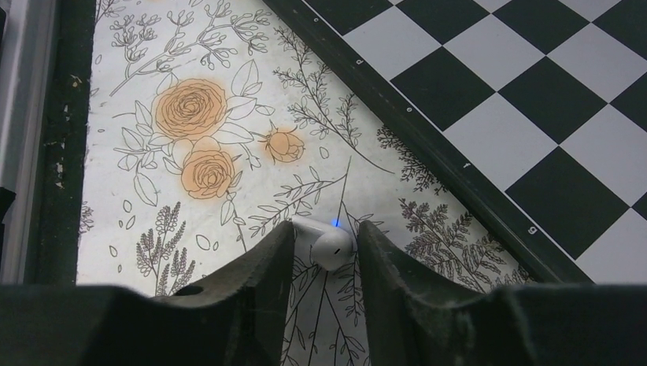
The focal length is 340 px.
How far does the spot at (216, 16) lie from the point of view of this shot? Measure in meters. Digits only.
0.210

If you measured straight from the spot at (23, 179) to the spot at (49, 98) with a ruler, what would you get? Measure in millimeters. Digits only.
59

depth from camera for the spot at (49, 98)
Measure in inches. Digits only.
8.2

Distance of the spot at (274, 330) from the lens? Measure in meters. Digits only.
0.100

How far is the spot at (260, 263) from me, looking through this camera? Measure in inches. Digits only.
3.7

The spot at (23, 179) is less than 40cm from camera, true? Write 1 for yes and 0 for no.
1

